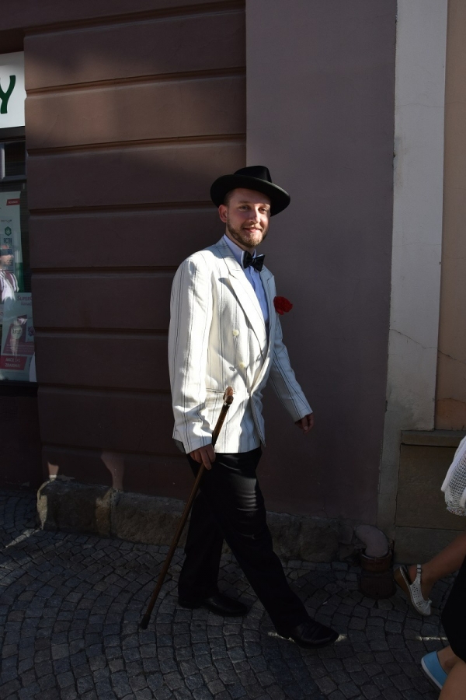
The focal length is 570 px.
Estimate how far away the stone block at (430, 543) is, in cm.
332.6
